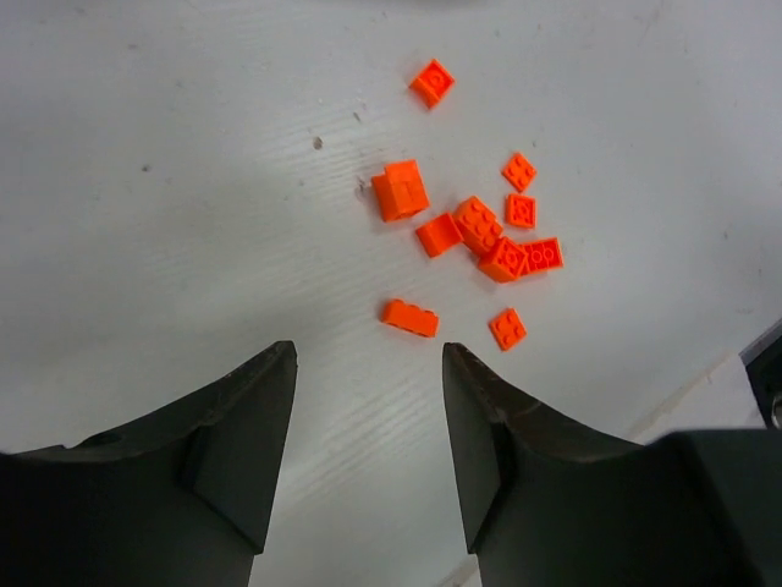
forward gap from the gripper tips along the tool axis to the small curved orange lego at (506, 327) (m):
0.058
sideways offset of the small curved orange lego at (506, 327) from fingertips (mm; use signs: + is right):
62
